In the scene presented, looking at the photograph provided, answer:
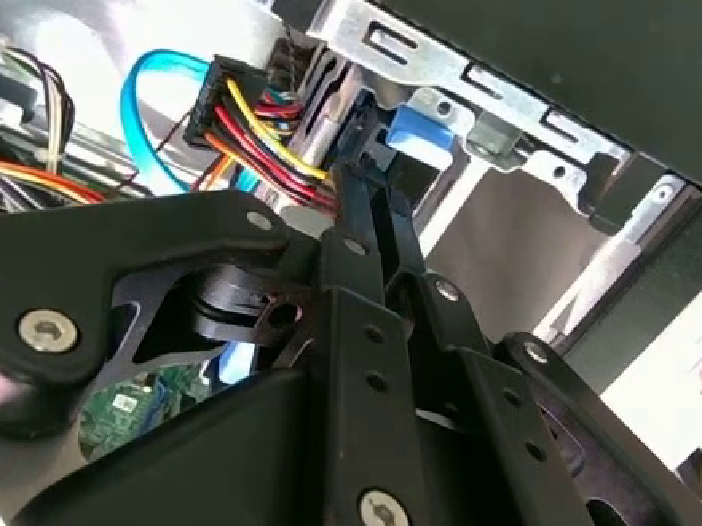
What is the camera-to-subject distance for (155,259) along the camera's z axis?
3.56 inches

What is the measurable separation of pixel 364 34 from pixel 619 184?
0.240ft

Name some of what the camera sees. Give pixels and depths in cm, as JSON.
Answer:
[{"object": "bracket", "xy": [421, 129], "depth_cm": 15.5}]

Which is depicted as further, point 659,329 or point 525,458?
point 659,329

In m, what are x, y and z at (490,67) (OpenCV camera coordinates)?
(0.030, -0.042, 0.137)

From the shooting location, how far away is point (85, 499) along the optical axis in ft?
0.195

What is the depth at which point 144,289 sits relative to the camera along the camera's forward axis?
9.2cm

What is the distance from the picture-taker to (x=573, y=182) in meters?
0.167

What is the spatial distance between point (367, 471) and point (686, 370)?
0.408 metres

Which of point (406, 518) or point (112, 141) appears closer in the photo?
point (406, 518)

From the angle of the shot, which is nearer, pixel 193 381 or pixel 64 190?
pixel 64 190

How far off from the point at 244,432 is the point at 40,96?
11.07 inches

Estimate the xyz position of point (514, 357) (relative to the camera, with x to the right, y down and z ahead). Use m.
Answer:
(0.030, 0.017, 0.118)

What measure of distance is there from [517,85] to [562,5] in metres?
0.019

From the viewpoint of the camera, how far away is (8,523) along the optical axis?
0.191ft

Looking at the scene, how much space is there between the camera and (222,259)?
0.341 ft

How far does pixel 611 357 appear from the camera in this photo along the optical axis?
0.179 metres

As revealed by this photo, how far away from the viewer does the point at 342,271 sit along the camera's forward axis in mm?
114
